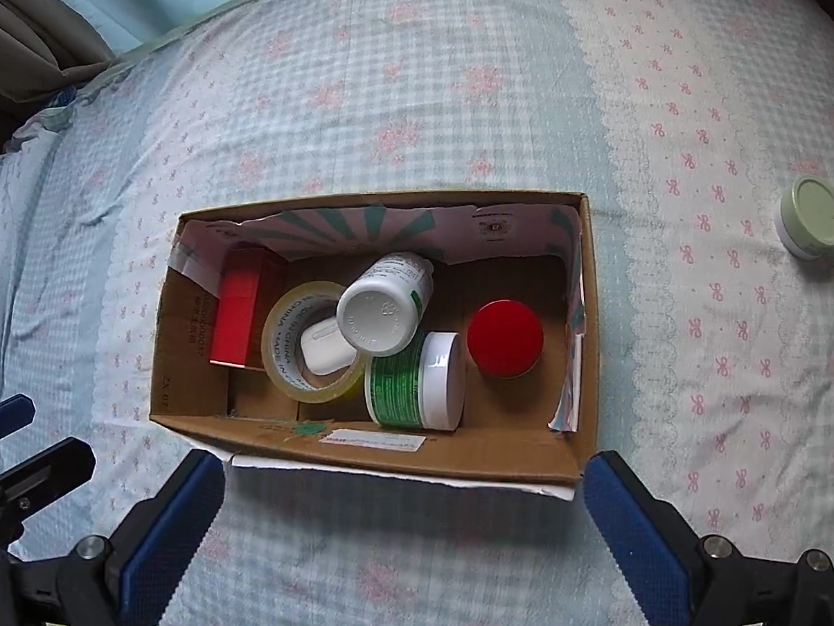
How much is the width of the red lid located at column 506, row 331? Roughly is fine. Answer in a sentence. I'd estimate 2 inches.
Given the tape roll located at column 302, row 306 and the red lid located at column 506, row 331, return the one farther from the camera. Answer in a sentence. The tape roll is further away.
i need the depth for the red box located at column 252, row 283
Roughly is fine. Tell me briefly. Close to 13 inches.
